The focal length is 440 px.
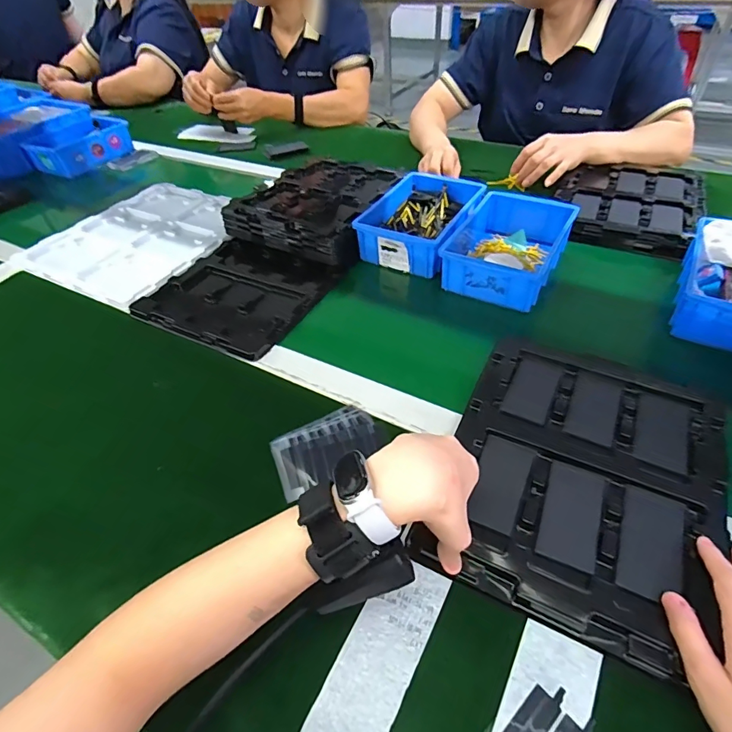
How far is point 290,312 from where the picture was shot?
1.949ft

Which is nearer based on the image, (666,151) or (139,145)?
(666,151)

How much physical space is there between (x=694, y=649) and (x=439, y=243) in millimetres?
482

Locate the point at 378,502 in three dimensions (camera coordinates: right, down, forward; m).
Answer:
(0.007, 0.079, 0.253)

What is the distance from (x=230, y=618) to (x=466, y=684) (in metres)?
0.169

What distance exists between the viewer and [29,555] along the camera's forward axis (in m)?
0.402

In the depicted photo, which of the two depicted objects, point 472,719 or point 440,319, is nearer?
point 472,719

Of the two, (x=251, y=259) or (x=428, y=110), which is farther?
(x=428, y=110)

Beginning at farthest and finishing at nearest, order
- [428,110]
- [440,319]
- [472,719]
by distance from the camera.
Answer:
[428,110] → [440,319] → [472,719]

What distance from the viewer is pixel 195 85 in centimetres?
108.6

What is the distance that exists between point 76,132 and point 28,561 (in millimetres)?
1080

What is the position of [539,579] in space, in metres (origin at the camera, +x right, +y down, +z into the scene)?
(0.130, 0.159, 0.327)

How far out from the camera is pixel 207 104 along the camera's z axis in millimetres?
1107

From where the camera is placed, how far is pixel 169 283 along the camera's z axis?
654 mm

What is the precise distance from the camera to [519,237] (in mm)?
651

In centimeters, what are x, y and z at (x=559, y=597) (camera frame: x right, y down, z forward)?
(14.0, 16.8, 31.7)

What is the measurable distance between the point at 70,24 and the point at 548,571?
2.844 meters

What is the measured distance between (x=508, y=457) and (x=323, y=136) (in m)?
1.024

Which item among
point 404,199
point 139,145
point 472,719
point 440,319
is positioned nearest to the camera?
point 472,719

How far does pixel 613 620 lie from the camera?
1.004ft

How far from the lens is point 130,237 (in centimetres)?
76.2

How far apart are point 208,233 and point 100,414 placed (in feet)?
1.130

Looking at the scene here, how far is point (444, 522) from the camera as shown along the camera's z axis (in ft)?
0.915
